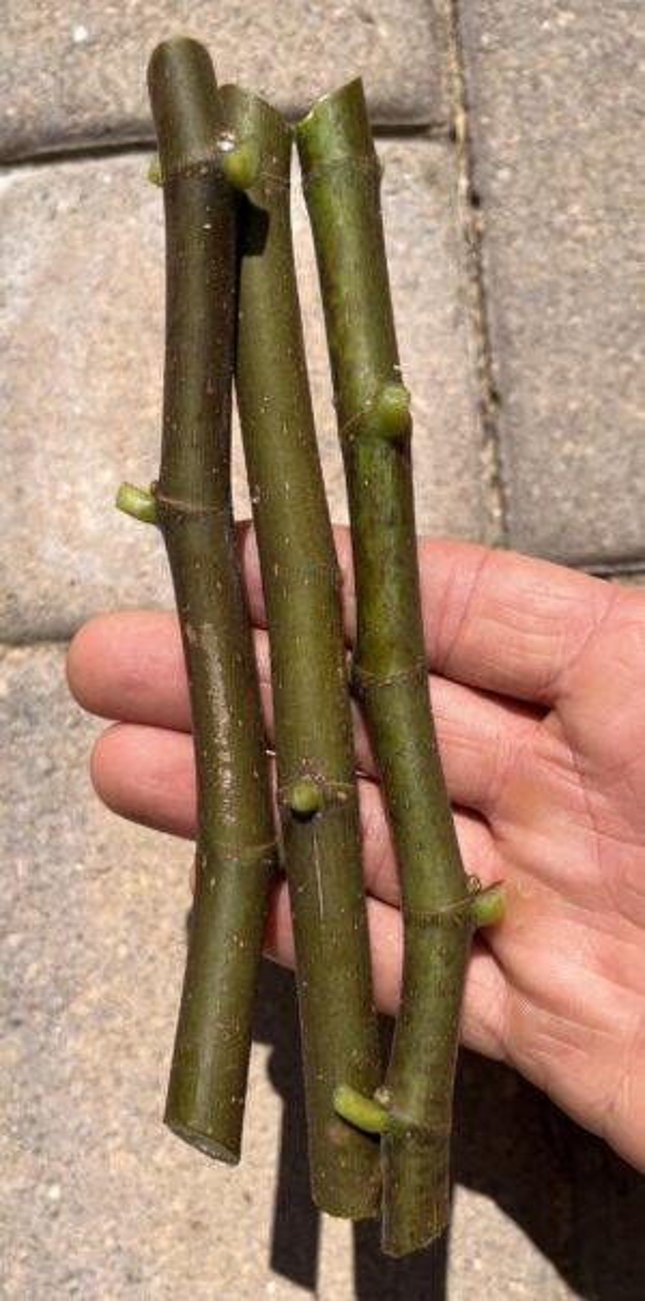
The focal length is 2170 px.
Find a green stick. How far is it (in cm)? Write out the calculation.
Location: (392, 667)
Opposite edges: (340, 91), (435, 1235)
Size in the image = sqrt((435 - 340)^2 + (1235 - 91)^2) = 1148 px
Real size ≈ 19.0 cm
Distance from the camera = focal length * real size / size in the image = 2170 * 19.0 / 1148 = 35.9 cm
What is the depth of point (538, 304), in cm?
46.8
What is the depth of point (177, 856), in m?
0.453
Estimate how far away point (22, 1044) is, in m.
0.446
